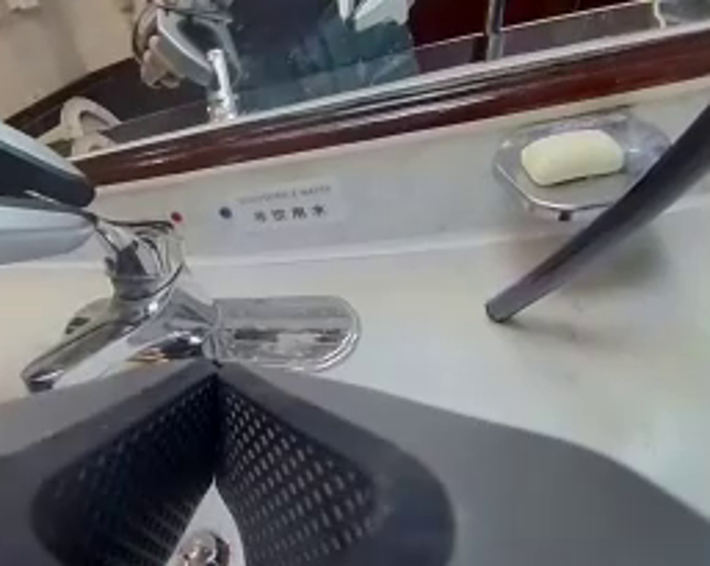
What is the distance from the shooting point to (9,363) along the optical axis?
1.067ft

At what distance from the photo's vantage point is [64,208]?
0.185 meters

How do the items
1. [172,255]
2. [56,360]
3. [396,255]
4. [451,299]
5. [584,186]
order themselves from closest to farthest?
[56,360]
[584,186]
[172,255]
[451,299]
[396,255]

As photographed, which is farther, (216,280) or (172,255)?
(216,280)

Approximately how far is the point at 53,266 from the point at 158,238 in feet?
0.971

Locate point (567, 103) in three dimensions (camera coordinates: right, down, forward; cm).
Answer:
(14.7, -10.8, 26.2)

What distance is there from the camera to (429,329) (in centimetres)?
29.5

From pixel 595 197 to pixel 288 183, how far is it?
212 mm

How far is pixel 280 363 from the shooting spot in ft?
0.963

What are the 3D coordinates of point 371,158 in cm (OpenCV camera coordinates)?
(1.5, -8.9, 30.4)

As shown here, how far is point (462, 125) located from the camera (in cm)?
27.9

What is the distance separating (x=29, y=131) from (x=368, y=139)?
1.659m

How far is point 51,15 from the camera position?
4.083ft

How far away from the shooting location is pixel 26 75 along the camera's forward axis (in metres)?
1.204

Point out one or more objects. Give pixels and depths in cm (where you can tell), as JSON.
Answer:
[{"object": "drain", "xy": [203, 556]}, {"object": "spout", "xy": [95, 346], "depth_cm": 22.7}, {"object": "lever", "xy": [117, 252], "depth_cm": 24.2}]

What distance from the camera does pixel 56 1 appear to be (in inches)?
49.30

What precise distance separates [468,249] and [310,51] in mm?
641

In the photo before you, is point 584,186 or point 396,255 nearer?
point 584,186
